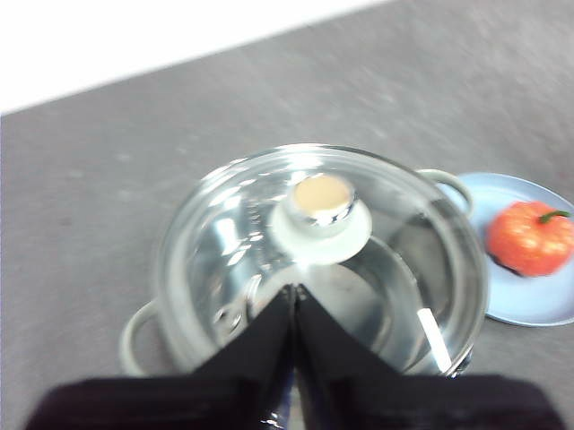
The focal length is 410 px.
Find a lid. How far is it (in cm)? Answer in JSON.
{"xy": [335, 219], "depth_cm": 25.5}
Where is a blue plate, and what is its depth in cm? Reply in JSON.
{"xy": [534, 302], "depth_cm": 42.2}
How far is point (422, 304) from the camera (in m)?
0.310
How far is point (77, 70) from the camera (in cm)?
66.4
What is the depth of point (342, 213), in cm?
25.7
